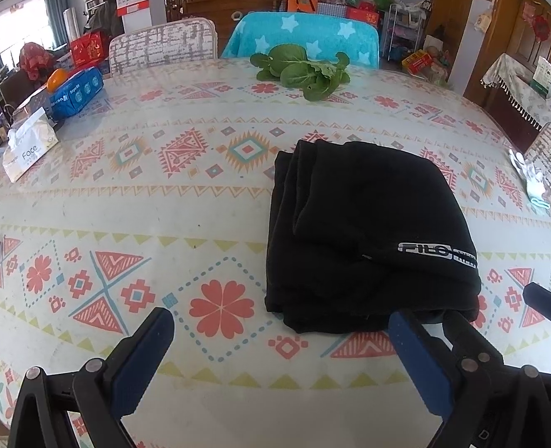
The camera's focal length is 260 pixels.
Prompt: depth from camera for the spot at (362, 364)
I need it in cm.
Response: 17.5 centimetres

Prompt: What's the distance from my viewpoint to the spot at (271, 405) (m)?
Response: 0.156 metres

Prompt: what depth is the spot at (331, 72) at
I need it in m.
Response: 0.454 metres

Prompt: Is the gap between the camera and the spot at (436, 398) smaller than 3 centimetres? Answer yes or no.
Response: no

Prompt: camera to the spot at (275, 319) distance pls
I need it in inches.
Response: 7.8 inches

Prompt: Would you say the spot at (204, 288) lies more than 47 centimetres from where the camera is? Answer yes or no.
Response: no

